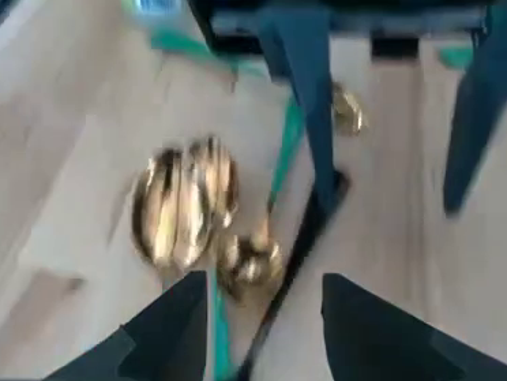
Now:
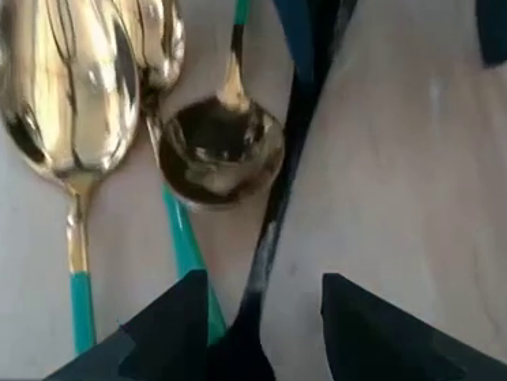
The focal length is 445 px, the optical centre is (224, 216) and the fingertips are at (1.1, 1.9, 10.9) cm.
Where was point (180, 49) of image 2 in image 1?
[235, 208]
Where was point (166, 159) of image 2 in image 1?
[219, 271]
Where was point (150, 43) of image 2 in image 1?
[220, 202]
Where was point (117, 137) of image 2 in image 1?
[196, 249]
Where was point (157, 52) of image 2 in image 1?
[223, 208]
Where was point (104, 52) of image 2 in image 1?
[197, 208]
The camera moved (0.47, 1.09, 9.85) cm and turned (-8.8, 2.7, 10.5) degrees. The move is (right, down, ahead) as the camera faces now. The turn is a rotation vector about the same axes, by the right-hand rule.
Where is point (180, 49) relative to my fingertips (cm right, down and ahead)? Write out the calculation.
Same point in image 1: (235, 208)
Lens distortion: small
With the camera's turn undone = (235, 208) rotated by (8.8, -2.7, -10.5) degrees = (206, 139)
Parallax in y = 139 - 49 = 90 px
Pixels from centre = 139 - 216 = -77 px
Depth = (focal length * move down - pixels from centre * move ahead) / parallax = (445 * 1.09 - (-77) * 9.85) / 90 = (485.05 - (-758.45)) / 90 = 1243.5 / 90 = 13.8 cm
Right of the camera = (x - centre x) * depth / focal length = (180 - 224) * 13.8 / 445 = -1.4 cm
Down from the camera = (y - centre y) * depth / focal length = (49 - 216) * 13.8 / 445 = -5.2 cm
From the fingertips = (right, down, depth) - fingertips = (-1.4, -5.2, 13.8) - (1.1, 1.9, 10.9) = (-2.5, -7.1, 2.9) cm
Would the fingertips close on that exact spot? no
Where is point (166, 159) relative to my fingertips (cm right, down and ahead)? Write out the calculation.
Same point in image 1: (219, 271)
Lens distortion: small
With the camera's turn undone = (219, 271) rotated by (8.8, -2.7, -10.5) degrees = (202, 205)
Parallax in y = 205 - 159 = 46 px
Pixels from centre = 205 - 216 = -11 px
Depth = (focal length * move down - pixels from centre * move ahead) / parallax = (445 * 1.09 - (-11) * 9.85) / 46 = (485.05 - (-108.35)) / 46 = 593.4 / 46 = 12.9 cm
Right of the camera = (x - centre x) * depth / focal length = (166 - 224) * 12.9 / 445 = -1.7 cm
Down from the camera = (y - centre y) * depth / focal length = (159 - 216) * 12.9 / 445 = -1.7 cm
From the fingertips = (right, down, depth) - fingertips = (-1.7, -1.7, 12.9) - (1.1, 1.9, 10.9) = (-2.8, -3.6, 2.0) cm
Would the fingertips close on that exact spot? no
